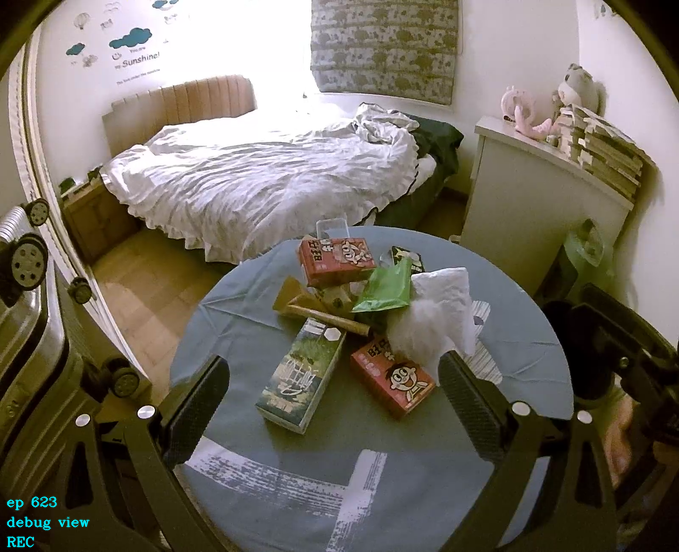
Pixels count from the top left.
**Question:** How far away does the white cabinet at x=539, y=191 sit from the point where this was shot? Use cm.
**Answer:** 57.5 cm

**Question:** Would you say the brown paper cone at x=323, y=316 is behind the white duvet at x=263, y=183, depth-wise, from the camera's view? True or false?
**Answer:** false

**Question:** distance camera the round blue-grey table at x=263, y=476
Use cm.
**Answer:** 19.7 cm

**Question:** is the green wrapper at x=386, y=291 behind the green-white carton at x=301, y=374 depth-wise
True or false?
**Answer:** true

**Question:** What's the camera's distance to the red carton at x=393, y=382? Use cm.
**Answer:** 25.0 cm

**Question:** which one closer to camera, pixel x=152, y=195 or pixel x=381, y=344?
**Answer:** pixel x=381, y=344

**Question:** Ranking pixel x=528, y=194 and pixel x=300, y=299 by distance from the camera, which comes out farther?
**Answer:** pixel x=528, y=194

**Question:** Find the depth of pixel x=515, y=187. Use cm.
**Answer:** 62.1 cm

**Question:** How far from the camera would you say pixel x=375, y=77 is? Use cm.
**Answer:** 155.0 cm

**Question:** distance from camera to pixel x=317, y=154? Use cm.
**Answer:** 129.7 cm

